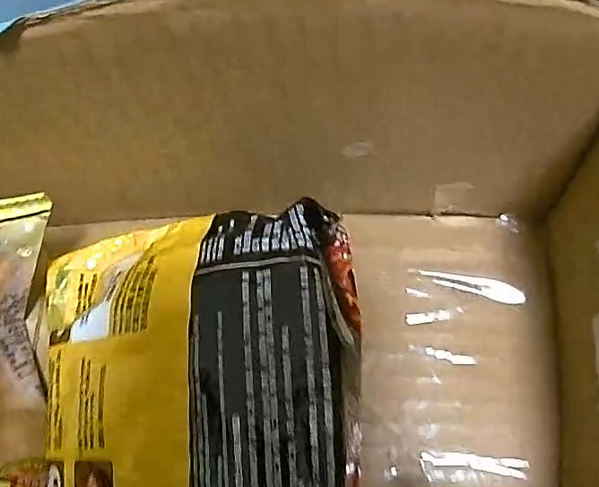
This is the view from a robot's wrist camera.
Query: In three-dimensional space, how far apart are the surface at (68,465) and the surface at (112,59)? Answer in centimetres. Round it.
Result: 11 centimetres
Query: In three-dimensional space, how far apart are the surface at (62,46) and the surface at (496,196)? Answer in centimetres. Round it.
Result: 13 centimetres
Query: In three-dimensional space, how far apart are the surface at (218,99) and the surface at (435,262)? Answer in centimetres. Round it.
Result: 8 centimetres
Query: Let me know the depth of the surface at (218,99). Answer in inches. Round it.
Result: 5 inches
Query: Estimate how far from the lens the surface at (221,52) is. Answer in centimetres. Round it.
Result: 13 centimetres
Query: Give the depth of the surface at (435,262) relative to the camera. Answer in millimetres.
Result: 170 millimetres
